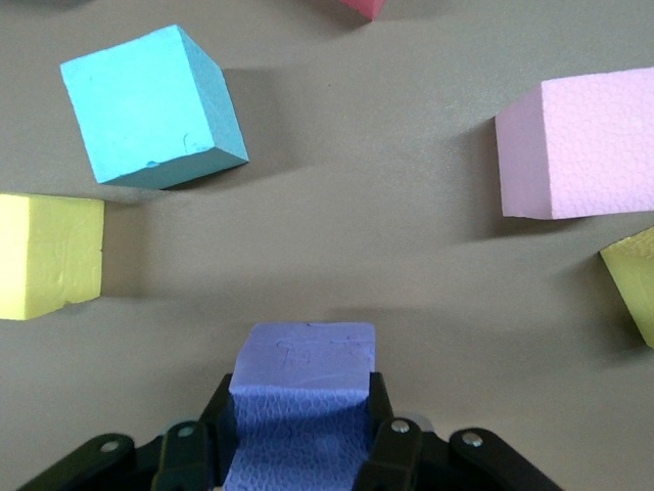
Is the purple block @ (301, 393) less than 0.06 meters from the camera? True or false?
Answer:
false
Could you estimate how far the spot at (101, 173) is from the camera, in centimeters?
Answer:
Estimated at 18.8 centimeters.
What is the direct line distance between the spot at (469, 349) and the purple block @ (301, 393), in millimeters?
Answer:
roughly 143 millimeters
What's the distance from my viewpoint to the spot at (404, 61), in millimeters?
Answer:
Approximately 229 millimeters.
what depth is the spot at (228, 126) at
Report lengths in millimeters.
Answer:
Around 217 millimeters.
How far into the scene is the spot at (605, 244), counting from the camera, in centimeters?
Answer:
Close to 22.8 centimeters.
